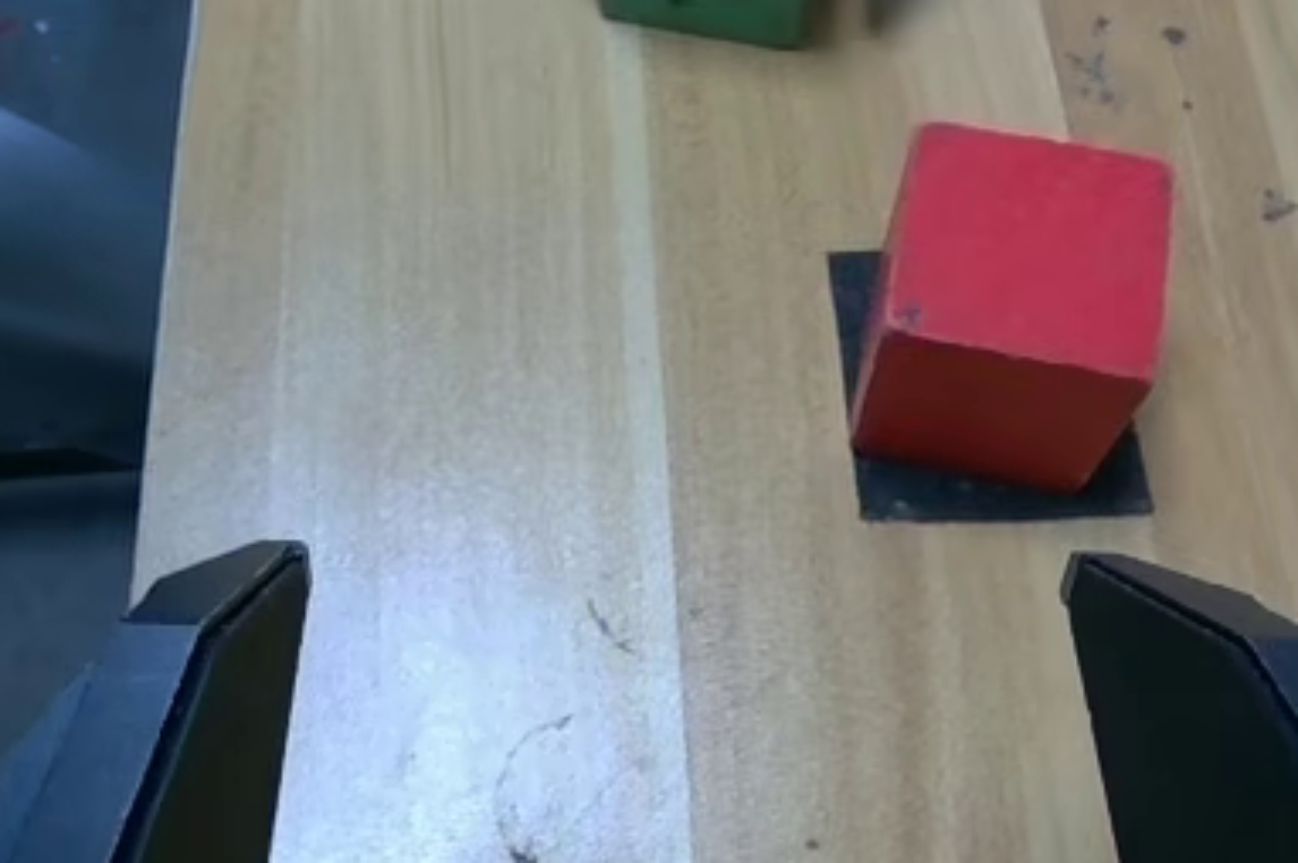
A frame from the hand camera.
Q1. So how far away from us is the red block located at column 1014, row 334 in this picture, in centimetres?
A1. The depth is 20 cm.

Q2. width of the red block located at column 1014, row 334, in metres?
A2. I'd put it at 0.04 m.

